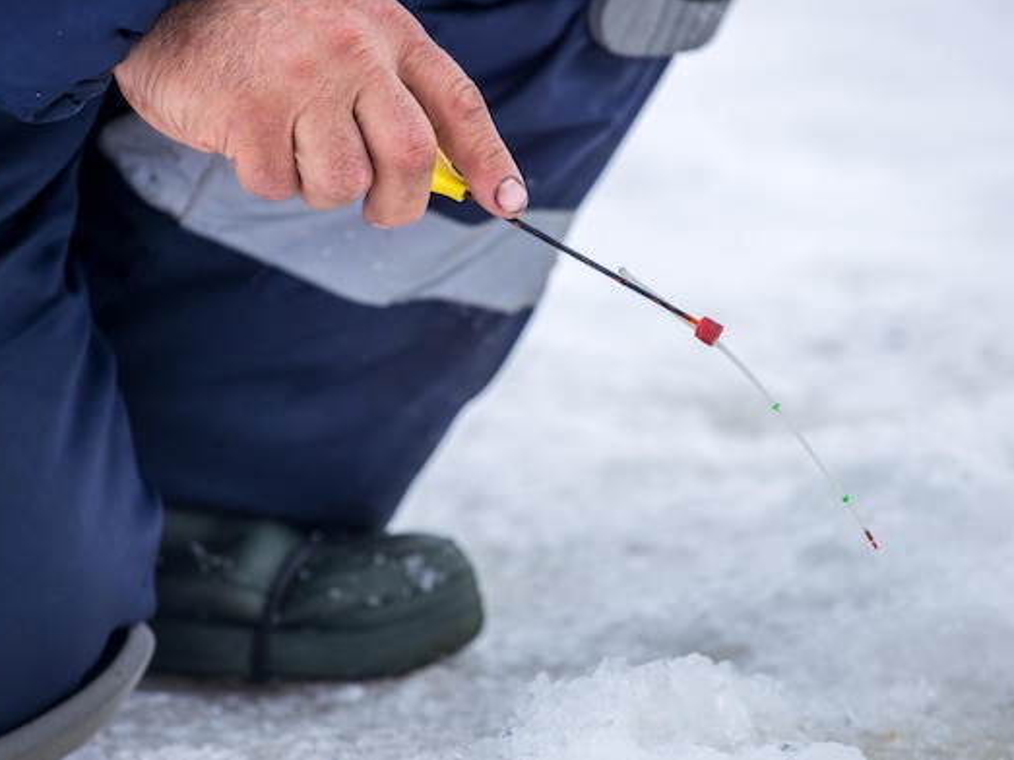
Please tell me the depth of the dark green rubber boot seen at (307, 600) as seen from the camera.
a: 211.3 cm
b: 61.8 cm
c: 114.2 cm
c
